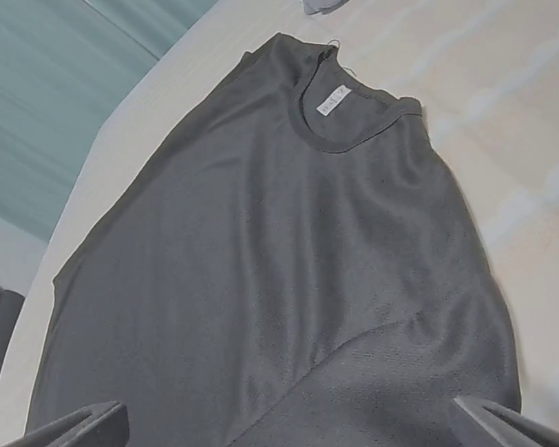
1. Depth reading at the point at (65, 349)? Give it in cm. Leave out the unit.
44.4
2. Not the pixel distance, the real one: how far is the point at (546, 408) from the point at (9, 82)? Give it in cm. Leave out the unit.
227.2
3. what is distance of the point at (121, 196) to the camera
Give it in cm. Leave out the unit.
57.6
4. Less than 310 cm from the camera: is that where the point at (9, 82) is?
yep
5. How do the point at (127, 152) and the point at (553, 181) compare, which is closer to the camera?
point at (553, 181)
